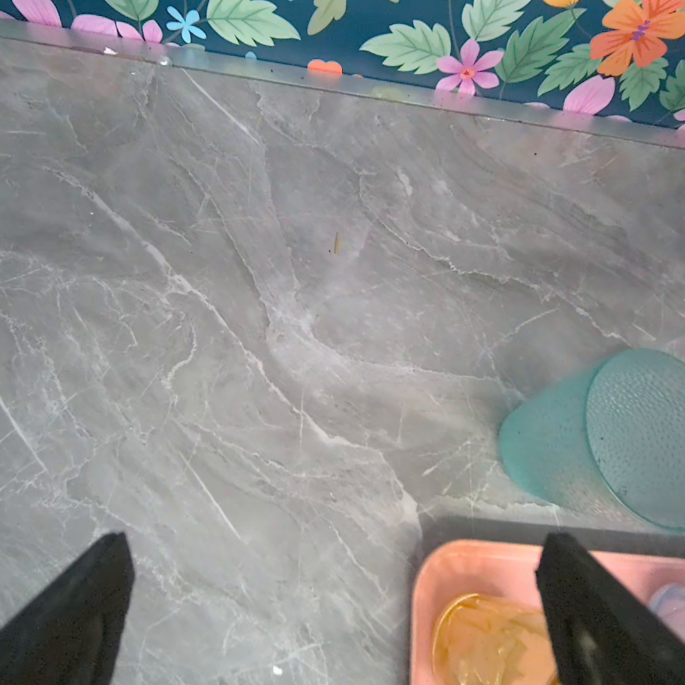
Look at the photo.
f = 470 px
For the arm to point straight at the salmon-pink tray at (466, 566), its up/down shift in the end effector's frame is 0.188 m down.
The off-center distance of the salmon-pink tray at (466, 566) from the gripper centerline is 0.082 m right.
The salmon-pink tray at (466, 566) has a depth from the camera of 0.294 m.
